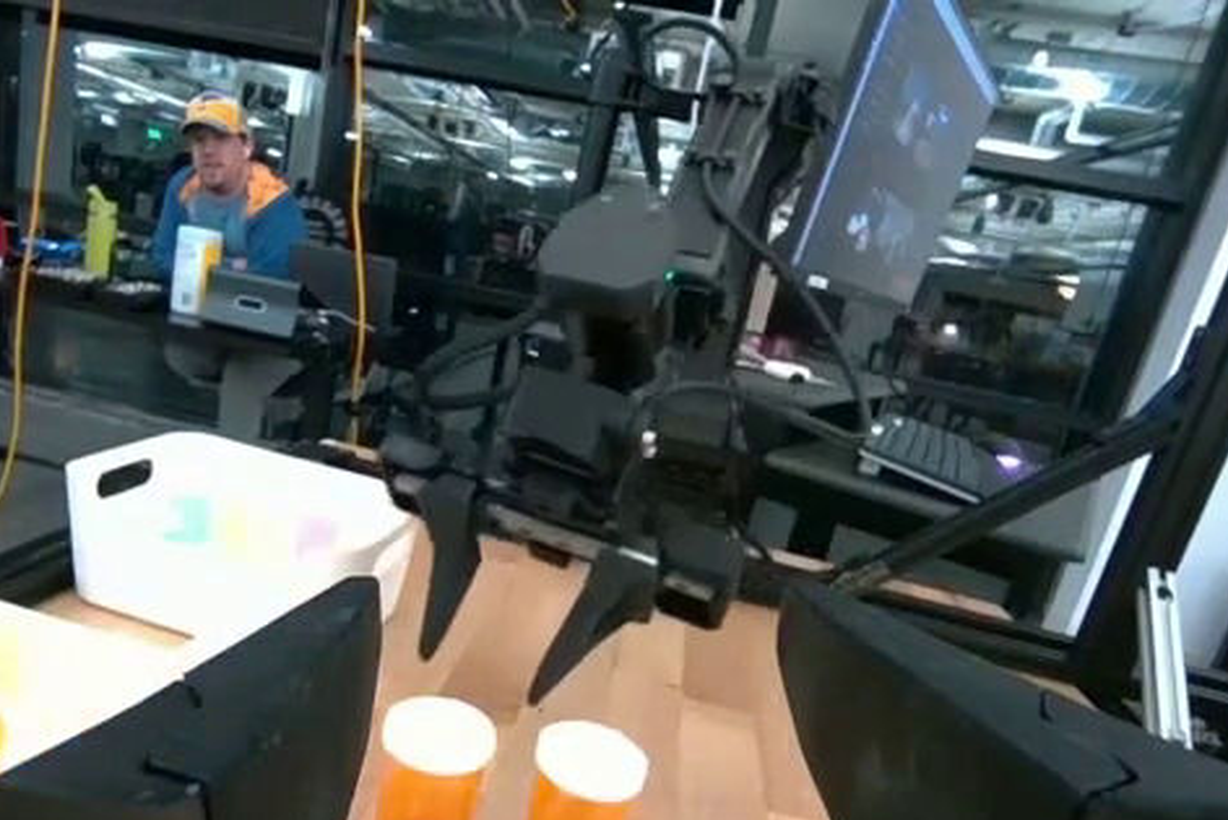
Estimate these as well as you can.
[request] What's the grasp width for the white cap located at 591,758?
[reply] 0.046 m.
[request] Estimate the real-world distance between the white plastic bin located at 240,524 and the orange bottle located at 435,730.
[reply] 0.312 m.
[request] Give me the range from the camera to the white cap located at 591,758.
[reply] 0.348 m.
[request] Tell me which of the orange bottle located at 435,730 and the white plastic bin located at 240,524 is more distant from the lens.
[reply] The white plastic bin.
